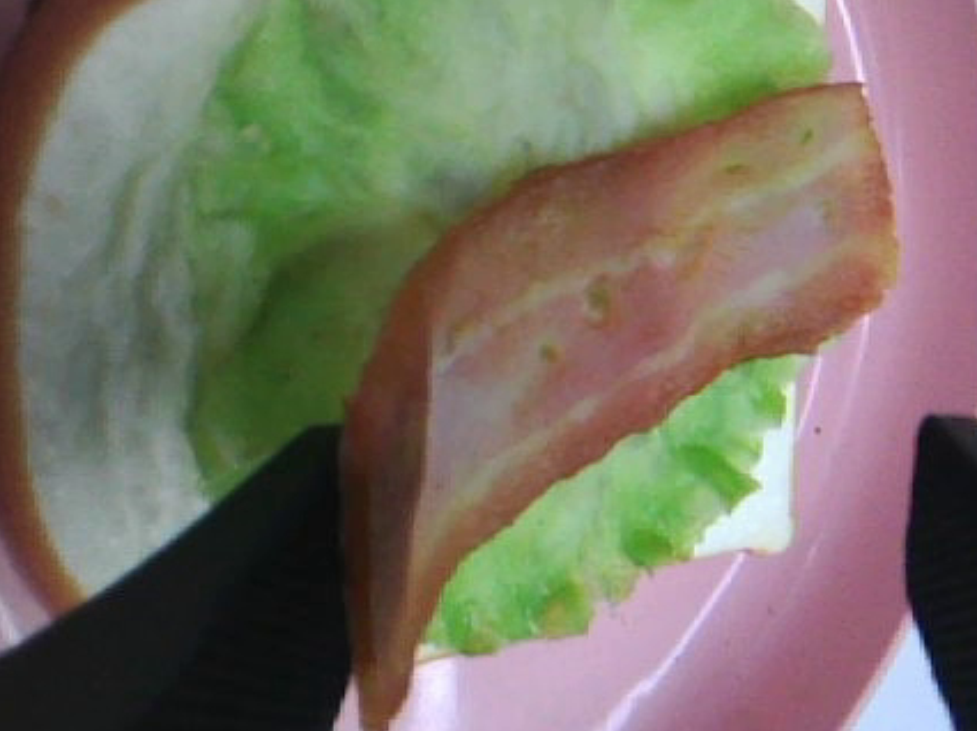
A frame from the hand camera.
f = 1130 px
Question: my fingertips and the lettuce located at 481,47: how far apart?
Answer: About 6.5 centimetres.

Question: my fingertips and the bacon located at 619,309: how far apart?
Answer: About 4.6 centimetres.

